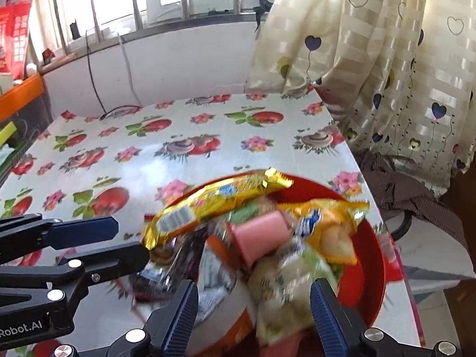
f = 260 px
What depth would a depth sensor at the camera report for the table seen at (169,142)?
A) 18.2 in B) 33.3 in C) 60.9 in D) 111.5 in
A)
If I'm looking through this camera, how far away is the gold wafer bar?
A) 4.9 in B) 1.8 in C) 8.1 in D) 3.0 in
C)
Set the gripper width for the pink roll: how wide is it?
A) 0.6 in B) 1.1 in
B)
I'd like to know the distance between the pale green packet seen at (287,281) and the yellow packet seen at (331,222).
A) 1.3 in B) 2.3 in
B)
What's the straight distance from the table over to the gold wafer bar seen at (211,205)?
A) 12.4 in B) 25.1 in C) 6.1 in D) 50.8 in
A)
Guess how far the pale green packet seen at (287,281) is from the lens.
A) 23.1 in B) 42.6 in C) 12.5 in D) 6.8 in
D)
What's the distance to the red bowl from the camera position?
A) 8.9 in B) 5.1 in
A)
